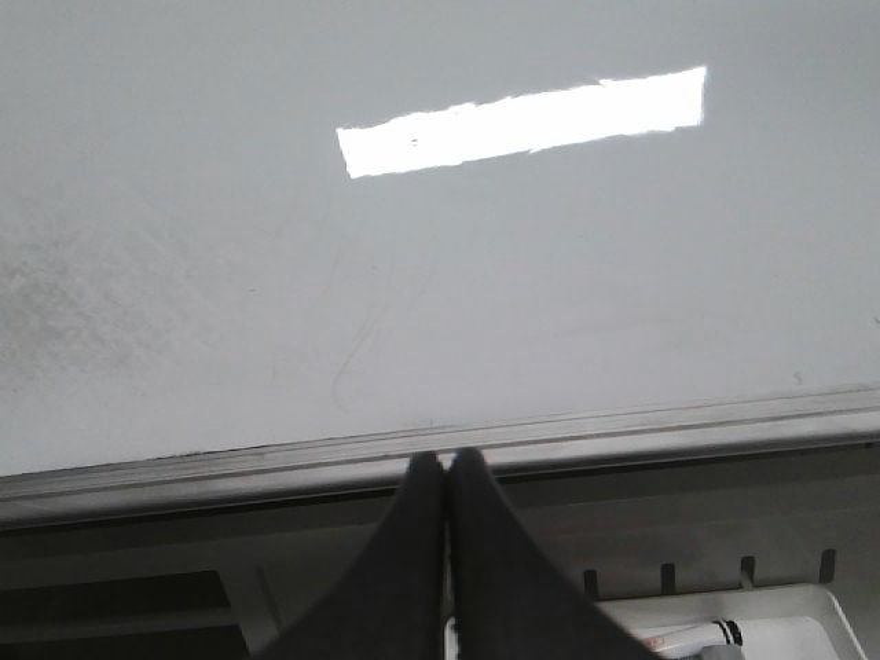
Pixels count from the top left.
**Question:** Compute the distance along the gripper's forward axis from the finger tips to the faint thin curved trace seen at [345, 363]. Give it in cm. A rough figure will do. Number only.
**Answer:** 16

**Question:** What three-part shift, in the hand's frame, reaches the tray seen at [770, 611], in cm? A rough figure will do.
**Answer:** 17 to the right / 20 down / 18 forward

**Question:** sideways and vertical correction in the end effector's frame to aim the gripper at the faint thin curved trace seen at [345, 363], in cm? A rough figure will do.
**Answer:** 4 to the left / 5 down

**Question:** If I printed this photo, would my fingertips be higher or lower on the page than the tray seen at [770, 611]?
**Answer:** higher

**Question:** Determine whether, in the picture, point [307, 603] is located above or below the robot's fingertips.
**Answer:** below

